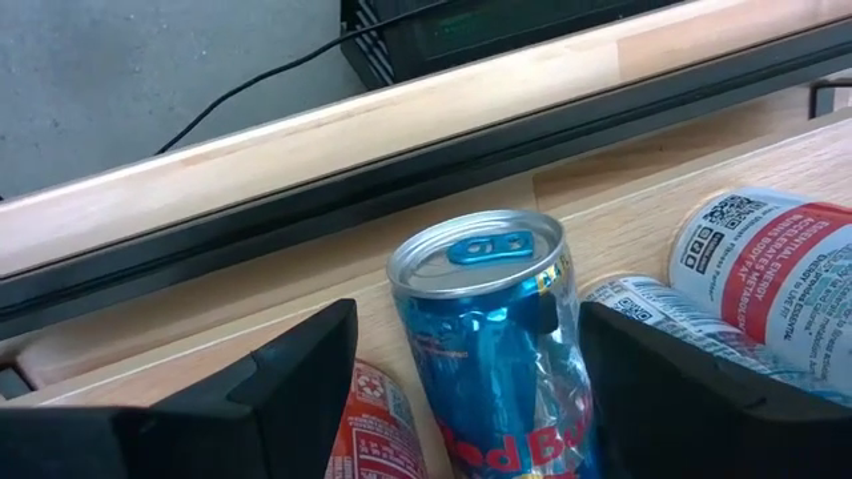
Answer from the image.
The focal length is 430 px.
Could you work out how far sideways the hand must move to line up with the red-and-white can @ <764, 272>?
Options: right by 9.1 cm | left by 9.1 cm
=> right by 9.1 cm
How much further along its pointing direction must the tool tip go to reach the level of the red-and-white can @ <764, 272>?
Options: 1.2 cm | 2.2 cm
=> 2.2 cm
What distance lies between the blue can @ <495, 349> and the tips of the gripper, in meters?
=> 0.010 m.
